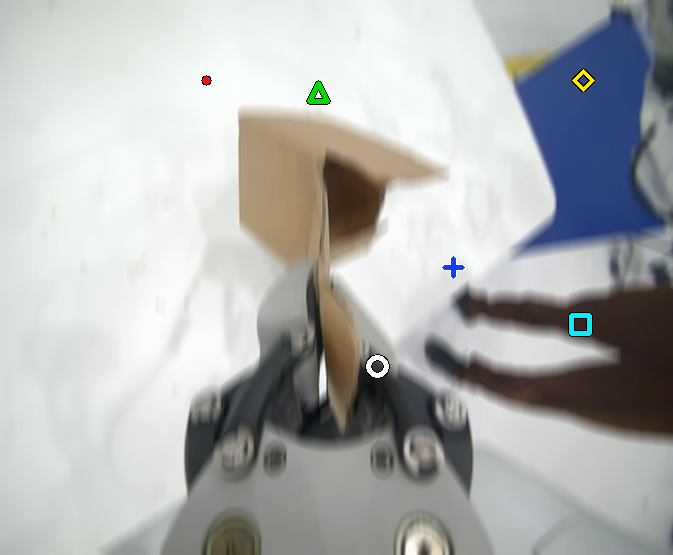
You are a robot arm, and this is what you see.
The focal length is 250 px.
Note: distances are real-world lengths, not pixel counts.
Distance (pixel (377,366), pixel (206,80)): 30.8 centimetres
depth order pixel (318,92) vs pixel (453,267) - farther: pixel (453,267)
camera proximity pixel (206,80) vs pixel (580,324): pixel (206,80)
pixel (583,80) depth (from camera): 64.3 centimetres
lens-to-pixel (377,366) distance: 8.4 centimetres
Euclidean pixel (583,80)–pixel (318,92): 92.4 centimetres
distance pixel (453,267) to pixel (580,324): 71.4 centimetres
